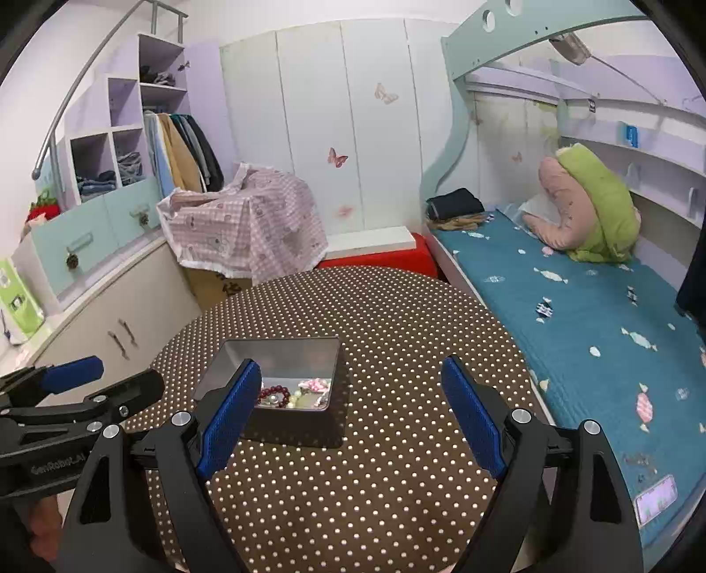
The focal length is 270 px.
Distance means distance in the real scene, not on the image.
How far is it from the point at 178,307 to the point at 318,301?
0.917 metres

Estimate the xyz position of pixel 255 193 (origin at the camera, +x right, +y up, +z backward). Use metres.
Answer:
(-0.374, 0.405, -1.012)

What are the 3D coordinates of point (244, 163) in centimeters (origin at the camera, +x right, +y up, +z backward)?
(-61.4, 77.2, -141.2)

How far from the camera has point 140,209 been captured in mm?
913

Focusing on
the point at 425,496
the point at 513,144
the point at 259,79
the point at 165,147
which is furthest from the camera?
the point at 513,144

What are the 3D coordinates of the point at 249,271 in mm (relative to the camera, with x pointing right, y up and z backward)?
(-391, 86, -1032)

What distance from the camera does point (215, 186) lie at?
1.407 metres

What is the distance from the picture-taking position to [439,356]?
0.324m

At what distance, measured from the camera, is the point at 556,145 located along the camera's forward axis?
134.4 cm

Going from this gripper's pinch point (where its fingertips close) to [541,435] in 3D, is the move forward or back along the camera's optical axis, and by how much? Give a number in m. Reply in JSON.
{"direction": "back", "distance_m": 0.071}

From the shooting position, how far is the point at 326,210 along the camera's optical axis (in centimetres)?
171.2

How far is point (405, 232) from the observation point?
1.643 metres

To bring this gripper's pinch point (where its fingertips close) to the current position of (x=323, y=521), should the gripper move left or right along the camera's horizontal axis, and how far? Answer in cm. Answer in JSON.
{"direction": "left", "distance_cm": 2.2}

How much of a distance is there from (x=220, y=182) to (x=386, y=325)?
4.976 feet

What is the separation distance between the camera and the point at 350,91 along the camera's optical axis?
1.315 metres

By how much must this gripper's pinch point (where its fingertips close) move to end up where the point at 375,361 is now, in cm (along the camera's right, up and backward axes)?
(3.4, -4.9, -20.8)

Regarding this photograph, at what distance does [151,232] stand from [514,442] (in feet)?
4.520

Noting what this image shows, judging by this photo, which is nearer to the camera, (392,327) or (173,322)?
(392,327)

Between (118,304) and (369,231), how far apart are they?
4.838 feet

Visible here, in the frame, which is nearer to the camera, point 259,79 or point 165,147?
point 165,147

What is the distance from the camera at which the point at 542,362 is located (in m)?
0.591

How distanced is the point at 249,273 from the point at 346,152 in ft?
3.292

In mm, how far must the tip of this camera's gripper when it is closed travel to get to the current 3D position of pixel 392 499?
155

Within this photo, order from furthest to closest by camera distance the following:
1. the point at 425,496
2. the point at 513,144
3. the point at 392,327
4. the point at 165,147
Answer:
the point at 513,144 → the point at 165,147 → the point at 392,327 → the point at 425,496

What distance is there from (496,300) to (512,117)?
4.636 ft

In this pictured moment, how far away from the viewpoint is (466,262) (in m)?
1.132

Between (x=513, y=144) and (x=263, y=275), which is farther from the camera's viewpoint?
(x=513, y=144)
